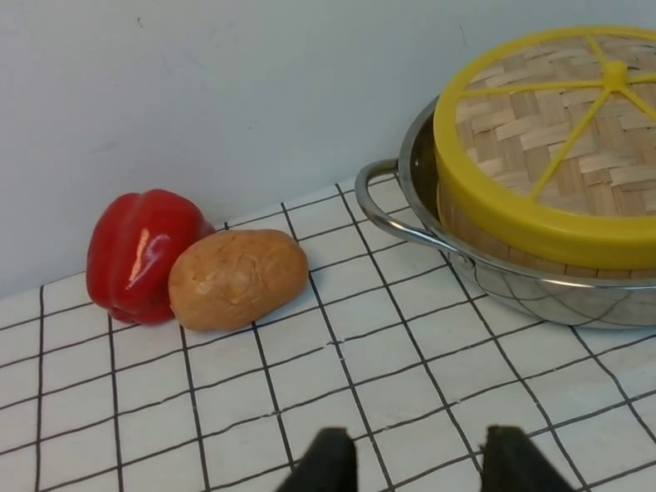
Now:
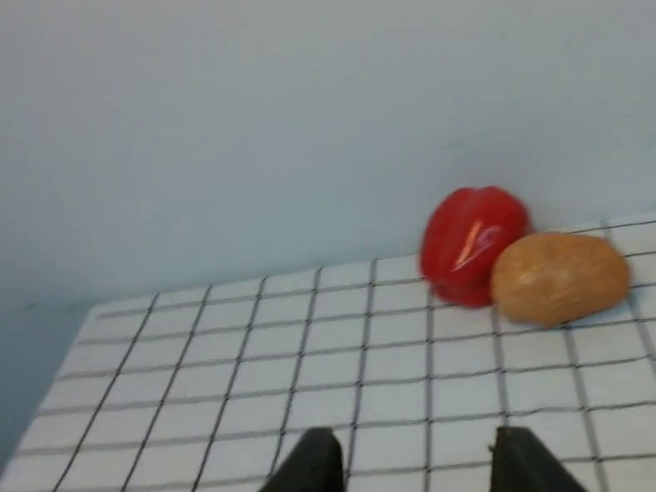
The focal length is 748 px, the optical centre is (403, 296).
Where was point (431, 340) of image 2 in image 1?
[115, 370]
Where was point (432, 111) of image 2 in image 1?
[63, 121]
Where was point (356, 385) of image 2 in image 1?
[35, 442]
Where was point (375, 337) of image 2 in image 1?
[51, 379]
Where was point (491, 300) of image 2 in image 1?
[173, 314]
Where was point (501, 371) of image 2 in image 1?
[193, 390]
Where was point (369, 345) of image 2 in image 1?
[45, 390]
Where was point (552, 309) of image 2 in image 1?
[234, 314]
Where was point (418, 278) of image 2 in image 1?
[91, 302]
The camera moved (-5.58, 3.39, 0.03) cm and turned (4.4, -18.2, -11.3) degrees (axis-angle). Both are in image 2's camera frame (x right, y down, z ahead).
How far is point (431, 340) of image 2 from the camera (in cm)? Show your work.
Same point in image 1: (115, 370)
Lens distortion: small
Corrected for the turn = (115, 370) rotated by (-4.4, 18.2, 11.3) degrees = (350, 390)
Shift in x = 350 - 431 = -81 px
Pixels from centre = 350 - 403 = -53 px
Depth = (focal length * move right - pixels from centre * move ahead) / shift = (748 * (-5.58) - (-53) * 0.03) / (-81) = (-4173.84 - (-1.59)) / (-81) = -4172.25 / (-81) = 51.5 cm
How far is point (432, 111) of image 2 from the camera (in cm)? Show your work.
Same point in image 1: (63, 121)
Lens distortion: small
Corrected for the turn = (63, 121) rotated by (-4.4, 18.2, 11.3) degrees = (354, 157)
Shift in x = 354 - 432 = -78 px
Pixels from centre = 354 - 403 = -49 px
Depth = (focal length * move right - pixels from centre * move ahead) / shift = (748 * (-5.58) - (-49) * 0.03) / (-78) = (-4173.84 - (-1.47)) / (-78) = -4172.37 / (-78) = 53.5 cm
